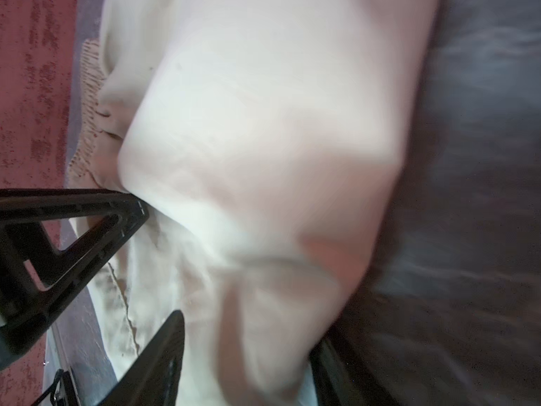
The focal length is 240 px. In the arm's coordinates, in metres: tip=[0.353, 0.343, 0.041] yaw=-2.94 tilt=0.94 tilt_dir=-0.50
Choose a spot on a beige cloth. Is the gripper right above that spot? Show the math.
Beige cloth: pixel (257, 91)
Where the gripper would land: (240, 324)
Error right in the image ~ 0.020 m
Error up in the image ~ 0.079 m
Image right, in the arm's axes = (cos(yaw), sin(yaw)) = (cos(-2.94), sin(-2.94)) = (-0.980, -0.200)
Image up, in the arm's axes = (-sin(yaw), cos(yaw)) = (0.200, -0.980)
Move = error right * image right + error up * image up = 0.020 * (-0.980, -0.200) + 0.079 * (0.200, -0.980) = (-0.004, -0.081) m
Target = tip + move = (0.353, 0.343) + (-0.004, -0.081) = (0.349, 0.262) m
Length of the move = sqrt((-0.004)**2 + (-0.081)**2) = 0.081 m
Lined up (within 0.02 m)? 0.081 >= 0.02, so no
